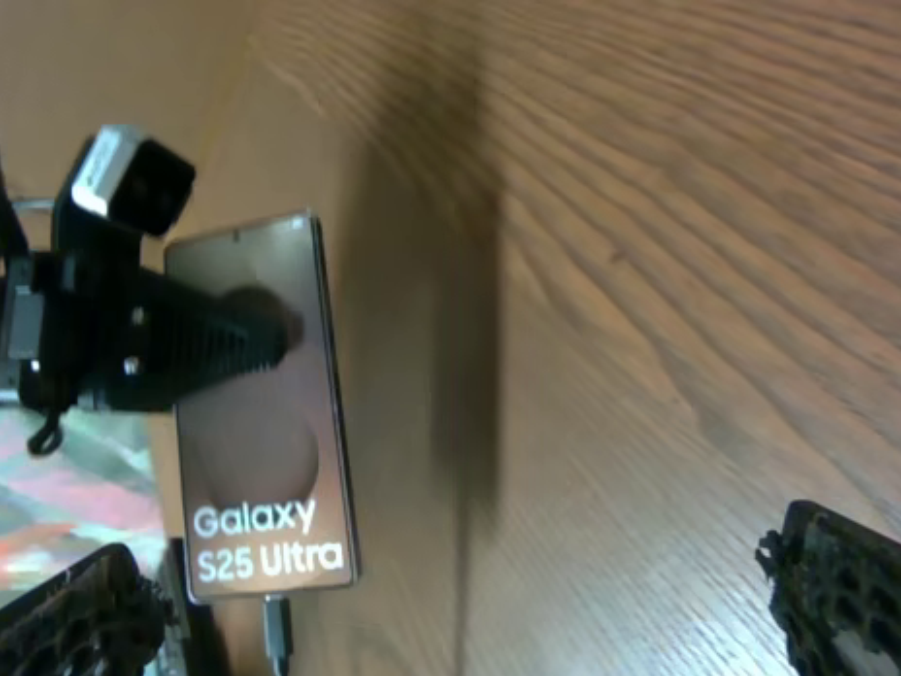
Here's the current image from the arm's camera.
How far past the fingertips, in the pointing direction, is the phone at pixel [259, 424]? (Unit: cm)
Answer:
16 cm.
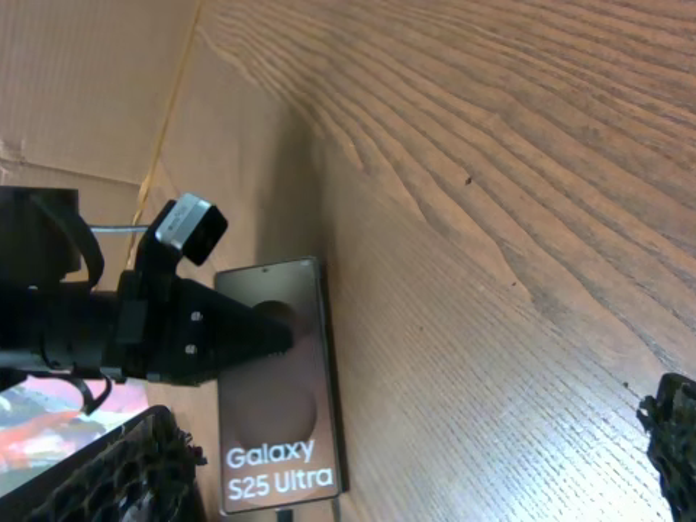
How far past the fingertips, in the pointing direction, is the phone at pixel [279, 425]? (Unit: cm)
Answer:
16 cm.
